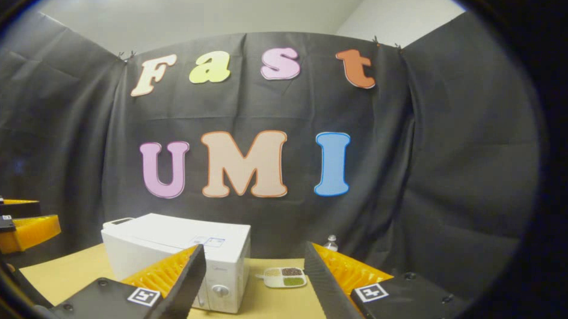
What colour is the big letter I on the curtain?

Blue

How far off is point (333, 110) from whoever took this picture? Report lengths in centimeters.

84.6cm.

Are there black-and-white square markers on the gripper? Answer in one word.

Yes

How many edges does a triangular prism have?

Nine edges

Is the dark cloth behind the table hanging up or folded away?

The dark cloth is hanging up behind the table.

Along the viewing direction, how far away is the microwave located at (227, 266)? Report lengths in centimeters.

35.9cm.

